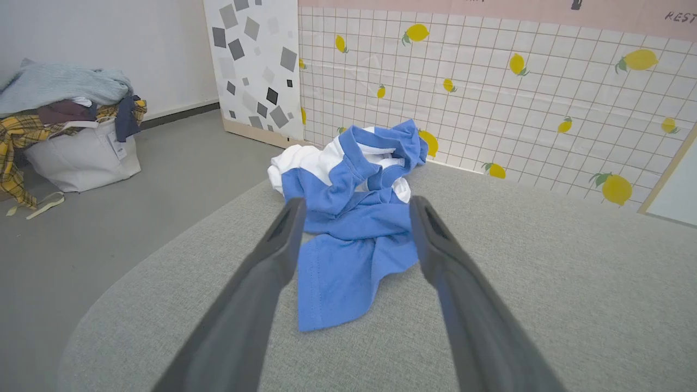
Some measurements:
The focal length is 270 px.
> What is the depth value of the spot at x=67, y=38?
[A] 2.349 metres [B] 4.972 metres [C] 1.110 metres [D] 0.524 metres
[C] 1.110 metres
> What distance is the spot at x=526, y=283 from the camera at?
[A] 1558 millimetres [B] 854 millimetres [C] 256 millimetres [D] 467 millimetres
[C] 256 millimetres
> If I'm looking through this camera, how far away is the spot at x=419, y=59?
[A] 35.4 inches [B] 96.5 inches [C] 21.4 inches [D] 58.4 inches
[A] 35.4 inches
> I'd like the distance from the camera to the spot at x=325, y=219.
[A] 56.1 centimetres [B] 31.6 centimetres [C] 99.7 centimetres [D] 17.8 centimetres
[B] 31.6 centimetres
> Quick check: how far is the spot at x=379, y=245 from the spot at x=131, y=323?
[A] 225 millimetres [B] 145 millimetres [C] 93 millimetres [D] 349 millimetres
[A] 225 millimetres
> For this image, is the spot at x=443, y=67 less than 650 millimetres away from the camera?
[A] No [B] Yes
[A] No
